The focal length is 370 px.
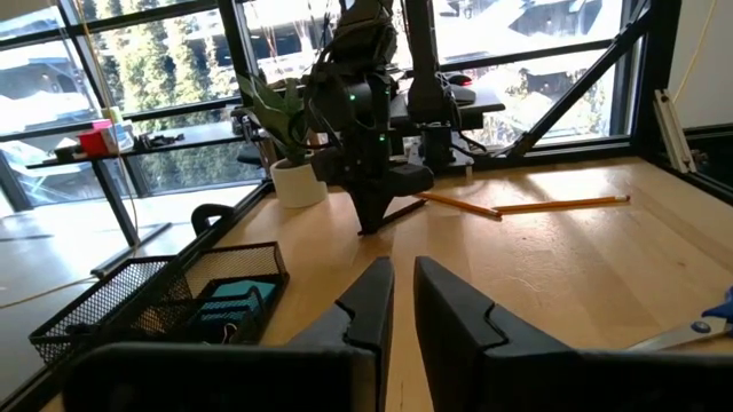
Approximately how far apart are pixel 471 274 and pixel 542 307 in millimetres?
85

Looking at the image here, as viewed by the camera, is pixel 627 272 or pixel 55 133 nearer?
pixel 627 272

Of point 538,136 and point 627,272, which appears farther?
point 538,136

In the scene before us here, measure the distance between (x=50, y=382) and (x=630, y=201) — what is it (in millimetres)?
688

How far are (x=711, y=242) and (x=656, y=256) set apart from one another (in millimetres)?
67

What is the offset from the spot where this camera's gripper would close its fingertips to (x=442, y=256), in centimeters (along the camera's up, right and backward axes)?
(-3.9, 7.9, -34.5)

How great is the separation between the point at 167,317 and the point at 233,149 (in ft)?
10.85

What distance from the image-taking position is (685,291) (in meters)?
0.34

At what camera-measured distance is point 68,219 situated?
3497 mm

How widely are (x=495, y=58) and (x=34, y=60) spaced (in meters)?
3.86

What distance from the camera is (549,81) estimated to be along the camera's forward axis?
287.2 centimetres

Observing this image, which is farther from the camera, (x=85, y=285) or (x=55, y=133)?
(x=55, y=133)

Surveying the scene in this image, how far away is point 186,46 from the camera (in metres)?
3.00

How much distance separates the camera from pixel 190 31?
2.95 metres

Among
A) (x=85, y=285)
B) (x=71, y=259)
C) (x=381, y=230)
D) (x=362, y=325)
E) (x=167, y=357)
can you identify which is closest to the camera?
(x=167, y=357)

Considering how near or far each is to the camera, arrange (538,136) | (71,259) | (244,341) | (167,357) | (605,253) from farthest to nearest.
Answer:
(71,259), (538,136), (605,253), (244,341), (167,357)

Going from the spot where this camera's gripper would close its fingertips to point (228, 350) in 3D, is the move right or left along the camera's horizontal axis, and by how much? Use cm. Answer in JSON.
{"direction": "left", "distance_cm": 2.4}

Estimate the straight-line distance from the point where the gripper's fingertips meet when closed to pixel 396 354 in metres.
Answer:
0.24

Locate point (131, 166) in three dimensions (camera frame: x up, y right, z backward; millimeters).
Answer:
(417, -2305, -3548)

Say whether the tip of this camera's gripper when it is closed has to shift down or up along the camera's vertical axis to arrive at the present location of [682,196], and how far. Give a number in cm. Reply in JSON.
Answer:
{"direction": "up", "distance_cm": 3.7}

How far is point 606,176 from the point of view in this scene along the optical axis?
595mm

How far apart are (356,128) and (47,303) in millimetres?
2623

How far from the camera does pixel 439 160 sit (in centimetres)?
72.2

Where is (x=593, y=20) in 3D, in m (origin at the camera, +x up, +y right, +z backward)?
(1.378, 1.624, -2.662)

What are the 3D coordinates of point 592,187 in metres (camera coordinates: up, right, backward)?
(0.035, 0.345, -0.571)

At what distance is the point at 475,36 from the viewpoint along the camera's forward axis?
2730 millimetres

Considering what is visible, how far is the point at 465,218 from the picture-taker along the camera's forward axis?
0.54m
